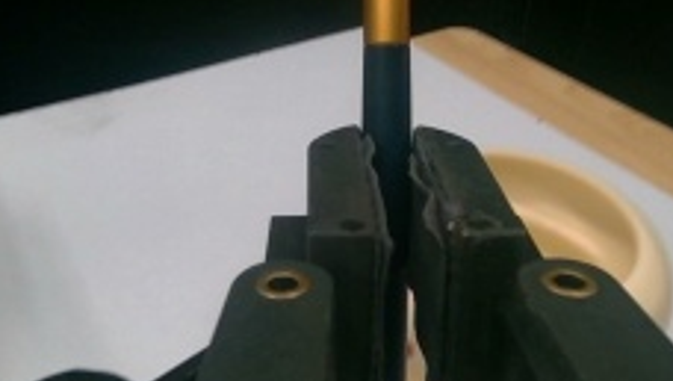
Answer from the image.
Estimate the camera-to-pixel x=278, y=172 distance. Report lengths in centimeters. Estimated at 40.1 cm.
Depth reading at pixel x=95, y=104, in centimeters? The camera is 46.1 cm from pixel x=95, y=104.
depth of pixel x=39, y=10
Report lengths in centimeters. Close to 100.2 cm.
